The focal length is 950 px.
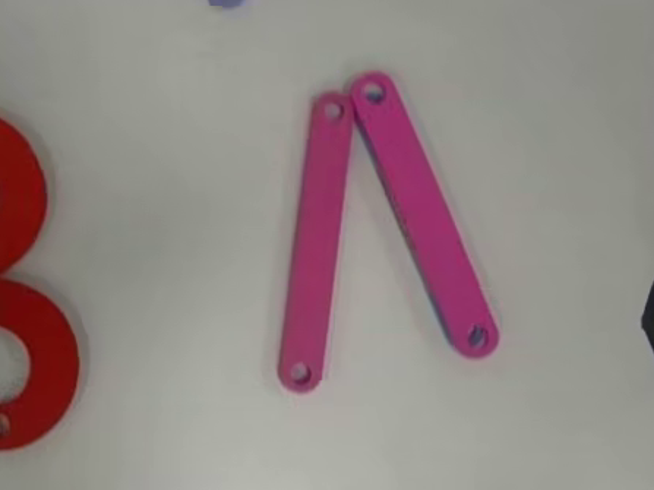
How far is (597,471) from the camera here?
16.68 inches

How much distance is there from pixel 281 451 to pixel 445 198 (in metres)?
0.131

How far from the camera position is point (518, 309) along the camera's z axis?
1.396ft

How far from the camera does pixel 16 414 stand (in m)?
0.368

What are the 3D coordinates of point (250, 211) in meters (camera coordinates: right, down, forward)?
(-0.034, -0.014, 0.407)

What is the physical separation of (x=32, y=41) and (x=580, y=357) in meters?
0.273

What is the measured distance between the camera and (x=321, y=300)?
0.401 m

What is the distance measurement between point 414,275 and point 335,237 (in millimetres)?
40

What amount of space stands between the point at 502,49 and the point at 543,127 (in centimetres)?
3.9

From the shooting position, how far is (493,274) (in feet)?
1.394

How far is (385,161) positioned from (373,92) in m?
0.031

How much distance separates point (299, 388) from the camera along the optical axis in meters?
0.394

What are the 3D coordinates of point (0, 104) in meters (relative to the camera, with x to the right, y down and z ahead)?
(-0.138, -0.059, 0.391)

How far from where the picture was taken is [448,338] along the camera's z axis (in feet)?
1.357

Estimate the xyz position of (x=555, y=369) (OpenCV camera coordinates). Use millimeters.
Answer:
(98, 56, 425)

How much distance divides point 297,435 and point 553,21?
21.6cm

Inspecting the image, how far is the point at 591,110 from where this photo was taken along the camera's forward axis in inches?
17.46

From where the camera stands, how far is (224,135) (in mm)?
408
